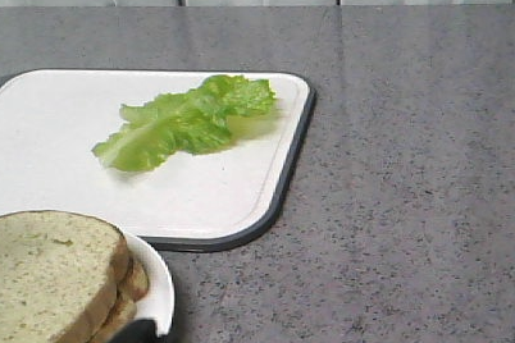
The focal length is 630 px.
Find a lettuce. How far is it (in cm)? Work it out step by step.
Position in the image: (187, 120)
Edge pixels: (92, 152), (273, 94)
Size in the image = sqrt((273 - 92)^2 + (152 - 94)^2) = 190 px
Actual size ≈ 15.0 cm
Depth = focal length * actual size / size in the image = 630 * 15.0 / 190 = 49.7 cm
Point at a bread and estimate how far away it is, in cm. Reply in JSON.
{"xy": [28, 296], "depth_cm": 34.1}
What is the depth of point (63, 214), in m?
0.396
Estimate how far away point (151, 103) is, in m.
0.553
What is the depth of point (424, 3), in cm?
73.9
